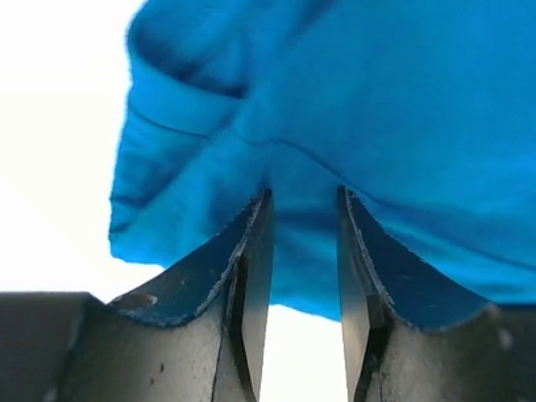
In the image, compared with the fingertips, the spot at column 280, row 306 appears lower.
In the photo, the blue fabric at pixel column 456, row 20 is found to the right of the gripper.
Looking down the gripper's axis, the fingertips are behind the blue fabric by 3 cm.
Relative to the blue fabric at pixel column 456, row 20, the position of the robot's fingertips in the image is lower.
